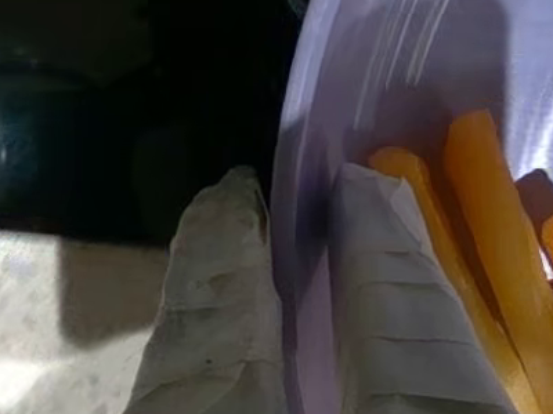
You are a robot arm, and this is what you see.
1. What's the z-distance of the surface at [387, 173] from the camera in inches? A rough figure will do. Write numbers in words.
five inches
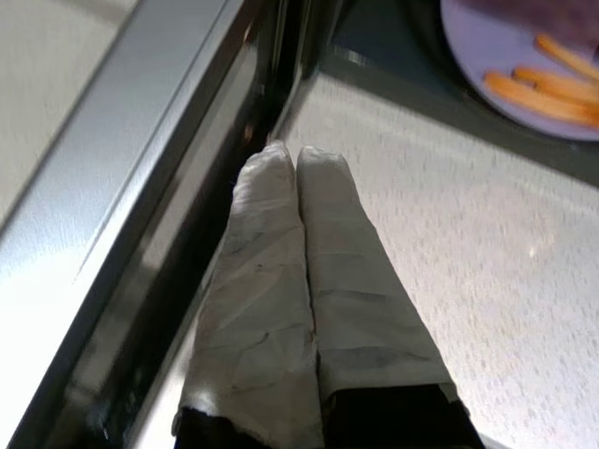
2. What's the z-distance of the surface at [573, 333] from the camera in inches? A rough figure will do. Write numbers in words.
eighteen inches
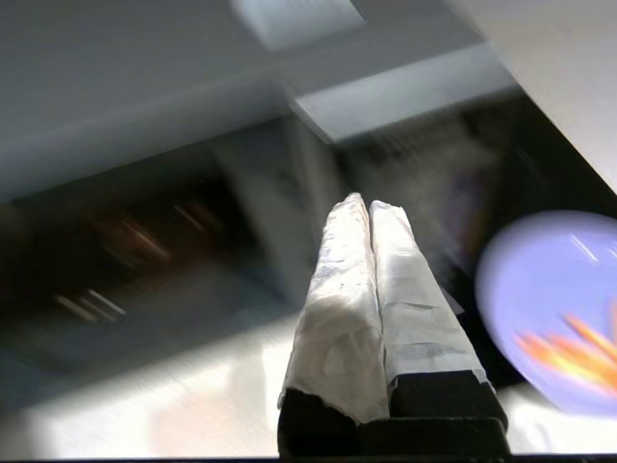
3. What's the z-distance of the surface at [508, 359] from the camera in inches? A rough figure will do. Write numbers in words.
fifteen inches
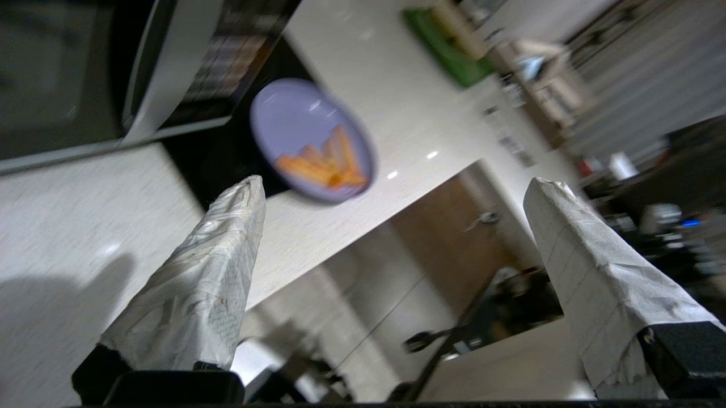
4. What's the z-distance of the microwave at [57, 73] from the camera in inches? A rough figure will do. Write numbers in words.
nine inches
